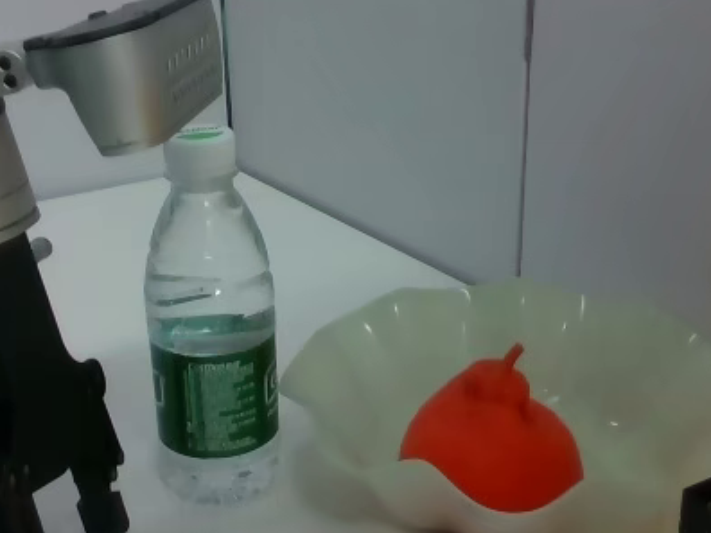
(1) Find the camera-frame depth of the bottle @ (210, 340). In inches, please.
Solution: 19.1
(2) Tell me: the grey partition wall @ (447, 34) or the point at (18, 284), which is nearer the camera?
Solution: point at (18, 284)
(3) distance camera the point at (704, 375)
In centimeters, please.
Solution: 53.9
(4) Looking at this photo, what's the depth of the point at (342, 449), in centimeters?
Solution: 50.6
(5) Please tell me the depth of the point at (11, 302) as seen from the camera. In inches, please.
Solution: 15.4
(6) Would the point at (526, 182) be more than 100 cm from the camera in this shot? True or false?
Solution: False
